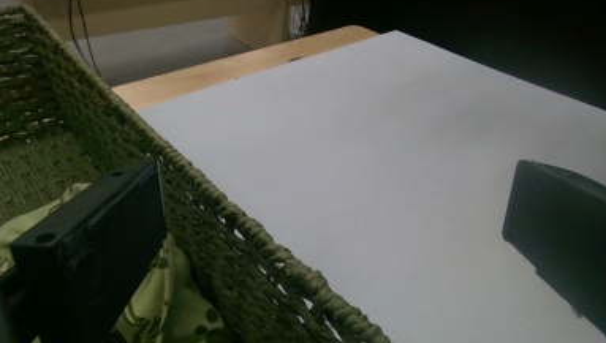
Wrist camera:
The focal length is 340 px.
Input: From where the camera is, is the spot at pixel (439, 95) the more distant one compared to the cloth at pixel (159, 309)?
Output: Yep.
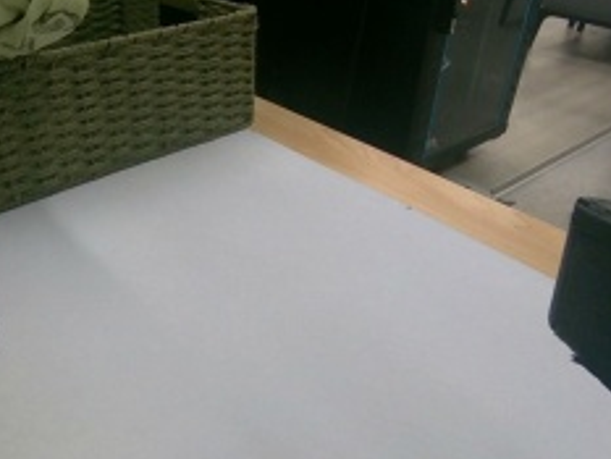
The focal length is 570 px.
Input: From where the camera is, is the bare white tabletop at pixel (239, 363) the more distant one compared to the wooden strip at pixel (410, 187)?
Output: Nope.
